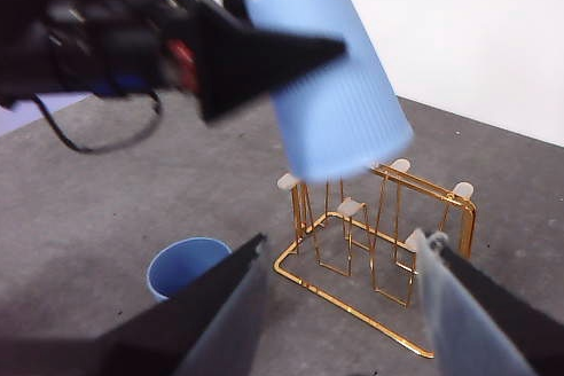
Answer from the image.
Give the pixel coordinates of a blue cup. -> (330, 86)
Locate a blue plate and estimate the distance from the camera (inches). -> I don't see the blue plate anywhere in the frame.
